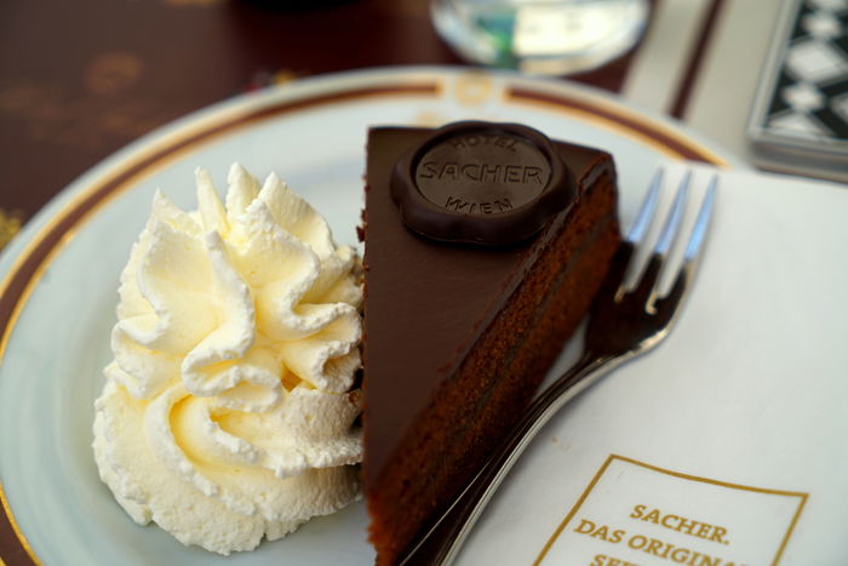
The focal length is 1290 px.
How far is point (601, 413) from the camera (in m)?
0.275
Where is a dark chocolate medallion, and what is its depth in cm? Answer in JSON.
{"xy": [481, 184], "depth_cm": 27.9}
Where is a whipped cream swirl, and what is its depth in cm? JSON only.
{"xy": [235, 369], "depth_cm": 25.5}
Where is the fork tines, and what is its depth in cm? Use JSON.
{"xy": [668, 238], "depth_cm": 30.5}
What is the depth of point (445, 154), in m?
0.288
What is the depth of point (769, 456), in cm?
25.9
